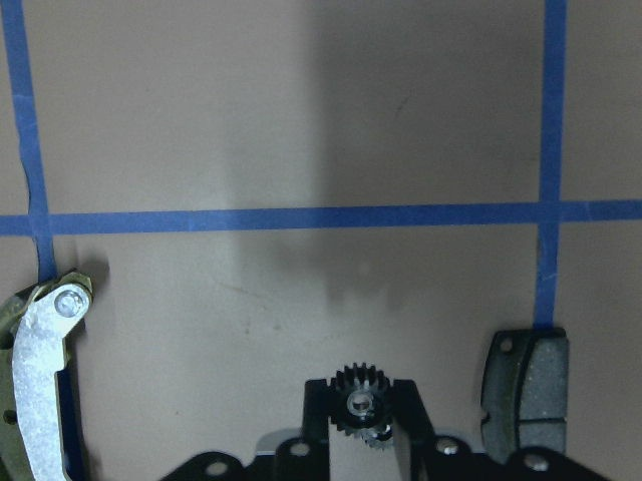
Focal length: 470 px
Question: Work out how far pixel (409,98) is from the camera's viewpoint. Report lengths in inches.
Answer: 8.3 inches

Question: Pixel (409,98) to pixel (95,229), how far? Report lengths in inches.
Answer: 6.3 inches

Question: Quick one: depth of pixel (483,230)? Report lengths in inches.
Answer: 8.8 inches

Question: Judging from the image, how far is pixel (522,443) from pixel (124,461)? Report lengths in inches.
Answer: 8.1 inches

Question: Report the depth value at pixel (522,443). Report lengths in inches.
Answer: 9.3 inches

